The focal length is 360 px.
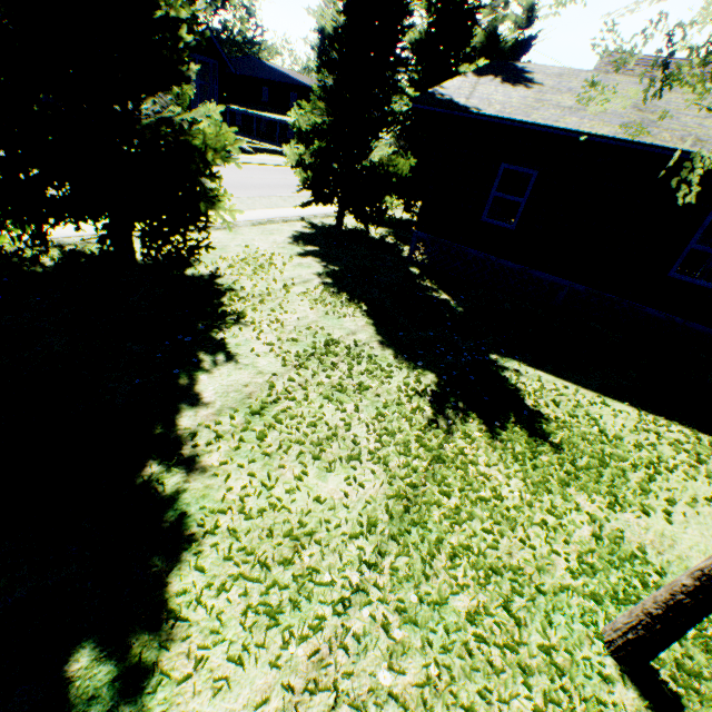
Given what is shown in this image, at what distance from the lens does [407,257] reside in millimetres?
12805

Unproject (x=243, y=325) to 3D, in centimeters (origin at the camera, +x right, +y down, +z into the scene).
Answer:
(-215, -58, 679)

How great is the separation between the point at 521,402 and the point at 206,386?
5.27 meters

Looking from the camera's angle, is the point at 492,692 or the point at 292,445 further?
the point at 292,445

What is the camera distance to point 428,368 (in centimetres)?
678

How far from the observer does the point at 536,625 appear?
3.30 m

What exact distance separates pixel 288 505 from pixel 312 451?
0.78 metres

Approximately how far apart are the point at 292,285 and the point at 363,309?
6.30 feet

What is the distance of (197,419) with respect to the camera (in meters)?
4.59

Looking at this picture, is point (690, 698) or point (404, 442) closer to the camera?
point (690, 698)

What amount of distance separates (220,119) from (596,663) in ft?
36.0

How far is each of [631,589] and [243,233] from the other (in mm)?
12204

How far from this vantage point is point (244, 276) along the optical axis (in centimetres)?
873

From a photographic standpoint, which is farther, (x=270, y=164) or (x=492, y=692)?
(x=270, y=164)

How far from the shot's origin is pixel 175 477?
385 centimetres

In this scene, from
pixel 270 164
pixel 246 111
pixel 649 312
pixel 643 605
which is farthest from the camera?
pixel 246 111

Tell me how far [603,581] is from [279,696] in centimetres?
340

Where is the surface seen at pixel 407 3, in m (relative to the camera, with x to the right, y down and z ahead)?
(1.47, -10.03, 10.14)

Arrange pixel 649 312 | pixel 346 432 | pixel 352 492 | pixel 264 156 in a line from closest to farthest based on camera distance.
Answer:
pixel 352 492
pixel 346 432
pixel 649 312
pixel 264 156

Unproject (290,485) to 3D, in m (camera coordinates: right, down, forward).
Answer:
(-0.73, 1.46, 4.00)

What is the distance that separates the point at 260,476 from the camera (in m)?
4.07

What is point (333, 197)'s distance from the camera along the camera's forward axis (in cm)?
1254

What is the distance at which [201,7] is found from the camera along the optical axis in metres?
6.92
